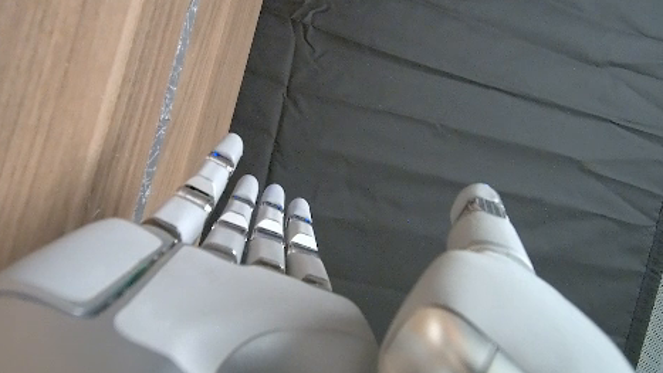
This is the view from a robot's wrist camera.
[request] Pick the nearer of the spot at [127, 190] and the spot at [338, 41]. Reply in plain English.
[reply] Looking at the spot at [127, 190] and the spot at [338, 41], the camera sits closer to the spot at [127, 190].
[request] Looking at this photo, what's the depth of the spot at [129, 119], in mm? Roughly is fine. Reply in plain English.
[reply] From the lens, the spot at [129, 119] is about 199 mm away.
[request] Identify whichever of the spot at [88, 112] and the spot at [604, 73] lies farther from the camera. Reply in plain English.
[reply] Of the spot at [88, 112] and the spot at [604, 73], the one sitting further away is the spot at [604, 73].
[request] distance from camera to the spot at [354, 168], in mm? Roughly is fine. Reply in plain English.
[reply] The distance from the camera to the spot at [354, 168] is 564 mm.
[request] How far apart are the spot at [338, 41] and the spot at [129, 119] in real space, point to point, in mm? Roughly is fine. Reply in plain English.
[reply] A straight line from the spot at [338, 41] to the spot at [129, 119] would be 433 mm long.
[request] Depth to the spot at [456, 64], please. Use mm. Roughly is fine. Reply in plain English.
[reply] From the lens, the spot at [456, 64] is about 596 mm away.
